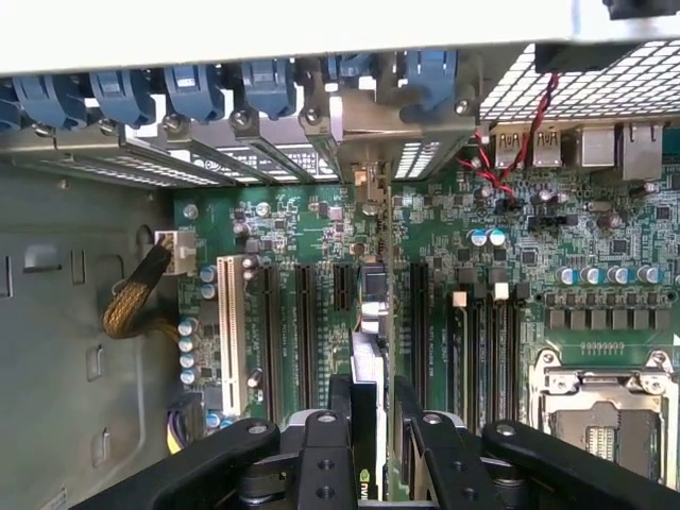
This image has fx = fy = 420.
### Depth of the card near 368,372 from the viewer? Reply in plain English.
Close to 15.1 cm.

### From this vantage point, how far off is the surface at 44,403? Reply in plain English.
It's about 15.3 cm away.

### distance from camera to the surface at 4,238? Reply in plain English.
It's 13.7 cm away.

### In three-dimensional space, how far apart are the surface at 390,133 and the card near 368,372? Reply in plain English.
Roughly 8.3 cm.

